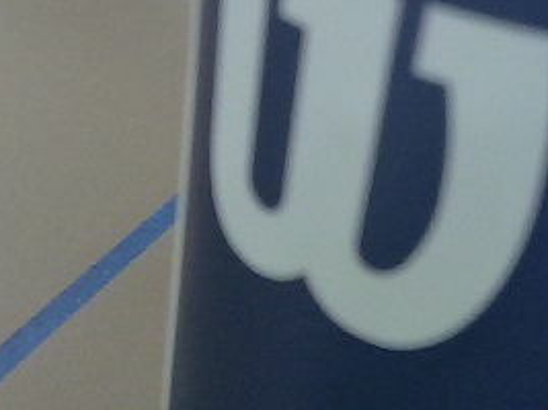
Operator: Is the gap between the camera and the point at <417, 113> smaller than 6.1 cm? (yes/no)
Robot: no
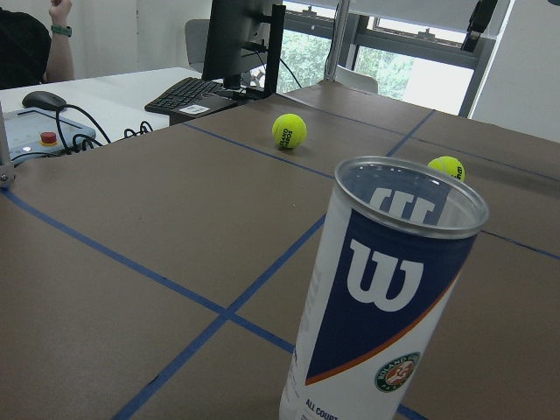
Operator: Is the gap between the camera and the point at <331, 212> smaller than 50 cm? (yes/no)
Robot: yes
